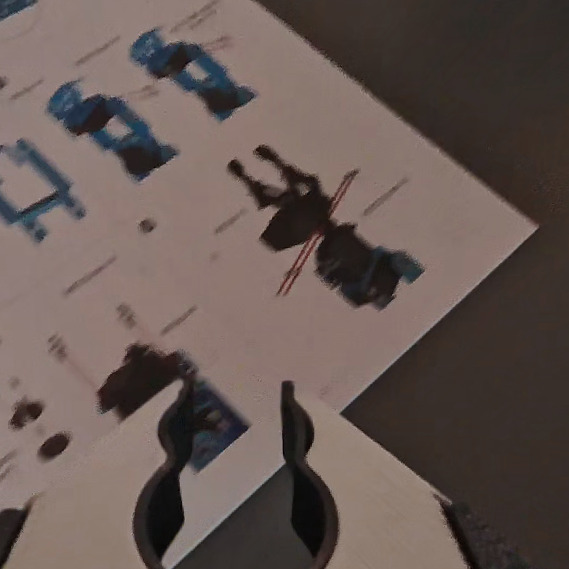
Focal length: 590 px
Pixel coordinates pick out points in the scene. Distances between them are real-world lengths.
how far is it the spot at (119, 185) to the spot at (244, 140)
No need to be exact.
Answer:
5 cm.
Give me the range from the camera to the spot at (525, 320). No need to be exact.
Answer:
21 cm.
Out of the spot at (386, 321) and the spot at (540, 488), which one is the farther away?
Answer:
The spot at (386, 321).
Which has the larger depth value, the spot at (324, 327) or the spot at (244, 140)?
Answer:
The spot at (244, 140).
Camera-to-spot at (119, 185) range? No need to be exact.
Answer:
22 cm.
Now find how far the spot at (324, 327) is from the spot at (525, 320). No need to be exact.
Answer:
7 cm.
